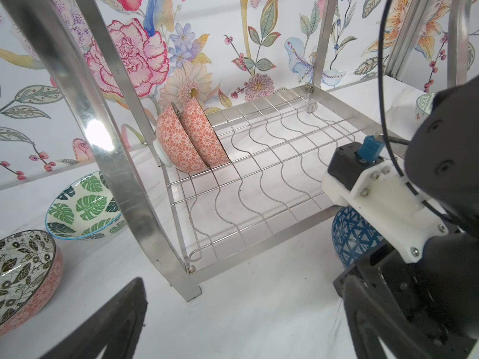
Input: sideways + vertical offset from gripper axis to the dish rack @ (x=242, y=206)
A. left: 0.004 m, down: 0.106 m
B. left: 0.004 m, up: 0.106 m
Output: A.
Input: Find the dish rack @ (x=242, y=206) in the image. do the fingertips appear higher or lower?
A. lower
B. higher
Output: A.
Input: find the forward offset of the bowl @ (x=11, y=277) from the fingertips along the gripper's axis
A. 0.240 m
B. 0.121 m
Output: B.
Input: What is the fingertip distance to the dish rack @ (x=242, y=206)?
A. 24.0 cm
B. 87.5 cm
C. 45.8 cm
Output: A.
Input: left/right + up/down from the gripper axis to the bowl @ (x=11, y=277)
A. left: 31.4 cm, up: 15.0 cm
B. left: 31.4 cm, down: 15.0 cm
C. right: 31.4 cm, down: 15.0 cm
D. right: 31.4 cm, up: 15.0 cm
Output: B.
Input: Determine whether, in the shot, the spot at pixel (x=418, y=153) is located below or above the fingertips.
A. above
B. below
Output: A.
